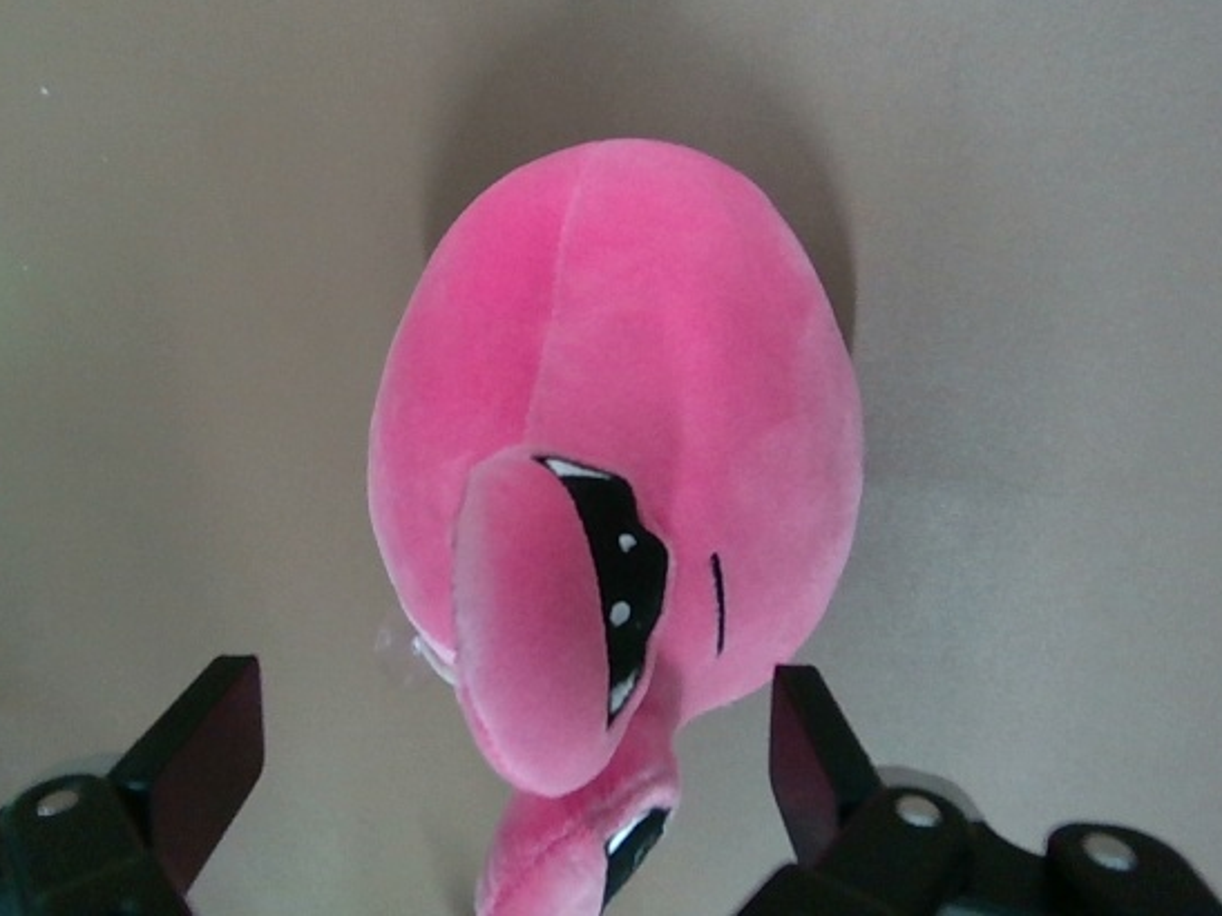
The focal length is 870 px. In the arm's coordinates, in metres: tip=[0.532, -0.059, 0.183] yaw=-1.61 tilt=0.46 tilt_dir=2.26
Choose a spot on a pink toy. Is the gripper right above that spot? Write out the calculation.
Pink toy: pixel (588, 597)
Where the gripper would land: (516, 716)
Error right in the picture ~ 0.012 m
Error up in the picture ~ 0.024 m
Picture right, in the arm's axes = (cos(yaw), sin(yaw)) = (cos(-1.61), sin(-1.61)) = (-0.039, -0.999)
Picture up, in the arm's axes = (-sin(yaw), cos(yaw)) = (0.999, -0.039)
Move = error right * picture right + error up * picture up = 0.012 * (-0.039, -0.999) + 0.024 * (0.999, -0.039) = (0.024, -0.013) m
Goal = tip + move = (0.532, -0.059) + (0.024, -0.013) = (0.556, -0.072) m
Distance to move = sqrt(0.024**2 + (-0.013)**2) = 0.027 m
Lined up (within 0.02 m)? 0.027 >= 0.02, so no
